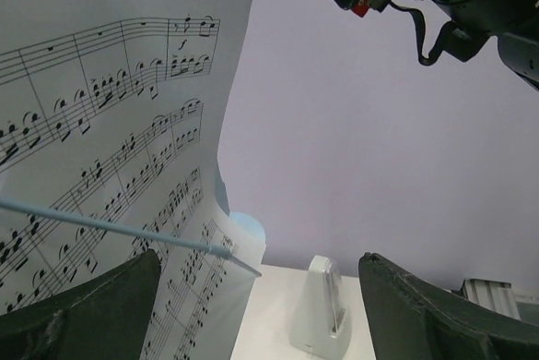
> What is the lateral distance, with direction, from the gripper tips to the page seen at column 103, row 85? Reply in plain English.
Approximately 57 millimetres left.
> depth from camera for the page seen at column 103, row 85
Reply in plain English.
It's roughly 133 millimetres from the lens.
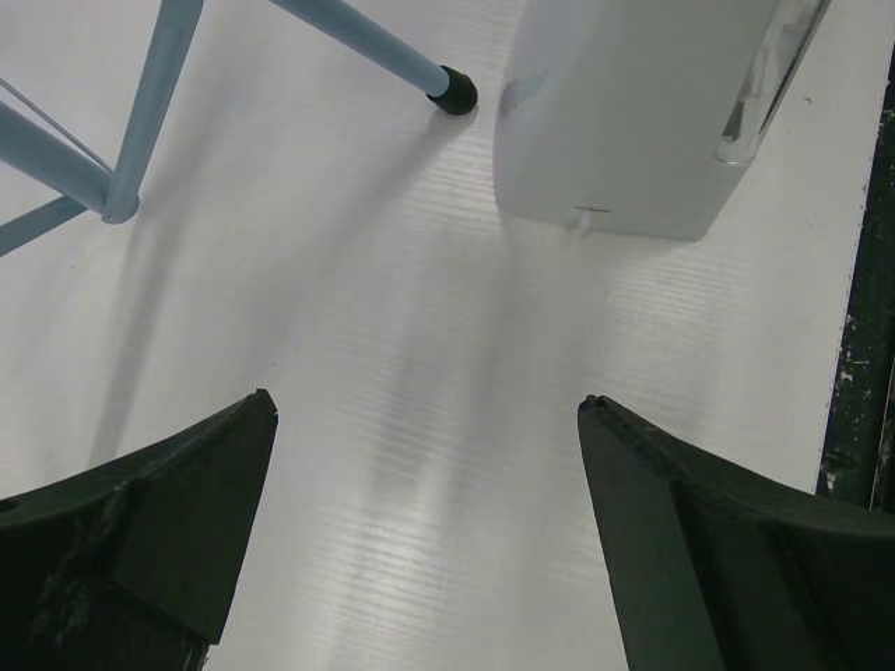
> What is the lateral distance, with direction, from the gripper tips to the leg seen at column 126, row 201? Reply in plain English.
Approximately 139 millimetres left.
> depth from camera for the leg seen at column 126, row 201
Reply in plain English.
It's roughly 242 millimetres from the lens.
